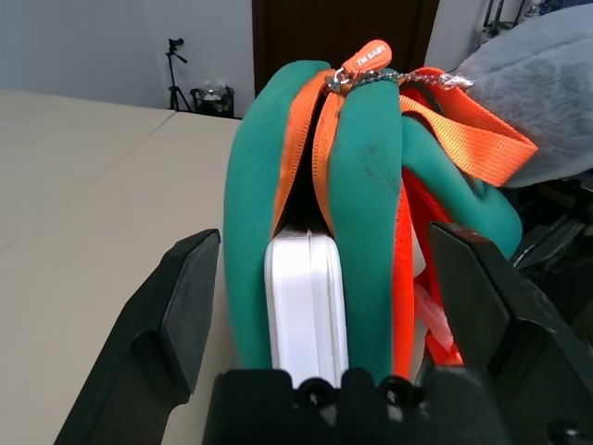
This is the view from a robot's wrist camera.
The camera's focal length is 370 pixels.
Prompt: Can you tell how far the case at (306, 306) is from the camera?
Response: 138mm

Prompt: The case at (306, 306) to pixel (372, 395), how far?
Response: 77mm

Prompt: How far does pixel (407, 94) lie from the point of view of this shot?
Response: 174mm

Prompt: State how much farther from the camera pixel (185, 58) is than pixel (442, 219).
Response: 2321mm

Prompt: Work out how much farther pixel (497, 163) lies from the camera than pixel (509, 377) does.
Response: 70mm

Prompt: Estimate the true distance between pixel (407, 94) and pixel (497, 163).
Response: 53mm

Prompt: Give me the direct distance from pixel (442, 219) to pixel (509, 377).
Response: 87mm

